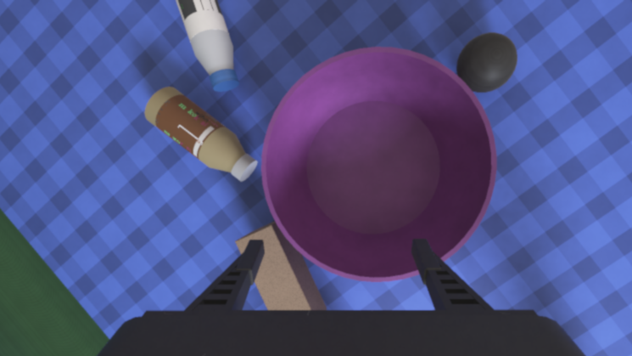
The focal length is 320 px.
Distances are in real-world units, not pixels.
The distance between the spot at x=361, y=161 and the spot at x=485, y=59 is 0.159 meters.
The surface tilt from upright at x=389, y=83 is 20 degrees.
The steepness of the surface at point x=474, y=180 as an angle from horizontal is 79 degrees.
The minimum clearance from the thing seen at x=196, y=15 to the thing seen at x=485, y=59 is 0.239 meters.
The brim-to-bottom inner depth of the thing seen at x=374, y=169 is 0.087 meters.
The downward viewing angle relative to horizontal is 81 degrees.
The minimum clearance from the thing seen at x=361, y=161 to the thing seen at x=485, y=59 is 0.031 meters.
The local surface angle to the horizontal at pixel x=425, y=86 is 75 degrees.
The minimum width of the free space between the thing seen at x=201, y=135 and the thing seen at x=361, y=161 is 0.037 meters.
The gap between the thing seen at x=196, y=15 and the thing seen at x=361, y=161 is 0.084 meters.
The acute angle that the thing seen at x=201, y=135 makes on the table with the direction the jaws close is 37 degrees.
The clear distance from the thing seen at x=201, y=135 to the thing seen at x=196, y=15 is 0.026 meters.
